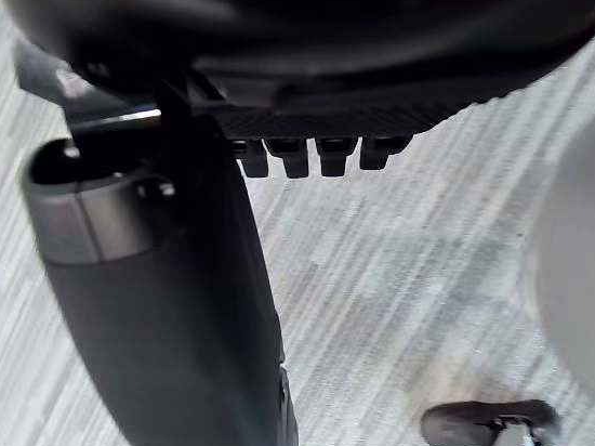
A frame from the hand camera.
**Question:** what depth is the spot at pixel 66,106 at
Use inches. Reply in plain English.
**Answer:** The spot at pixel 66,106 has a depth from the camera of 1.9 in.

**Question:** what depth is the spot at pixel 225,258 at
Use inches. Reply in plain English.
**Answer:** The spot at pixel 225,258 has a depth from the camera of 2.1 in.

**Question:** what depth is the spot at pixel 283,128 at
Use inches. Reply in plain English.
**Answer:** The spot at pixel 283,128 has a depth from the camera of 2.6 in.

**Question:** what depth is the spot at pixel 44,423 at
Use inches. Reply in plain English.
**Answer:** The spot at pixel 44,423 has a depth from the camera of 32.0 in.

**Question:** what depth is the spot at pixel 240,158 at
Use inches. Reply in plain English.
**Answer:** The spot at pixel 240,158 has a depth from the camera of 3.6 in.

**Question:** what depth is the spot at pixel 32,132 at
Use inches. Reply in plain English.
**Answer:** The spot at pixel 32,132 has a depth from the camera of 39.1 in.

